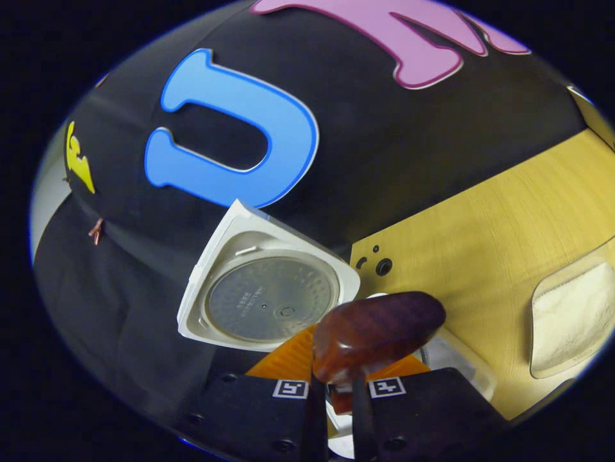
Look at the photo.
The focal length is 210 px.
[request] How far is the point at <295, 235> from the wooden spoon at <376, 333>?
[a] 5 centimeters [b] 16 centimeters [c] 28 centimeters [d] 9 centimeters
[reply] b
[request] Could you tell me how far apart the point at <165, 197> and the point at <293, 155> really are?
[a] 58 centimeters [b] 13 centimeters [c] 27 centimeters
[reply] c
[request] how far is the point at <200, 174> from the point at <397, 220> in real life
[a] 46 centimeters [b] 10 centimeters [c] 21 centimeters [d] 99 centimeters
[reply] a
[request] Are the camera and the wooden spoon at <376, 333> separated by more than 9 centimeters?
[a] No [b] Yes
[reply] a
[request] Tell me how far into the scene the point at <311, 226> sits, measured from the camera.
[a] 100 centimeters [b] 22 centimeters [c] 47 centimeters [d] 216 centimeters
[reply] c
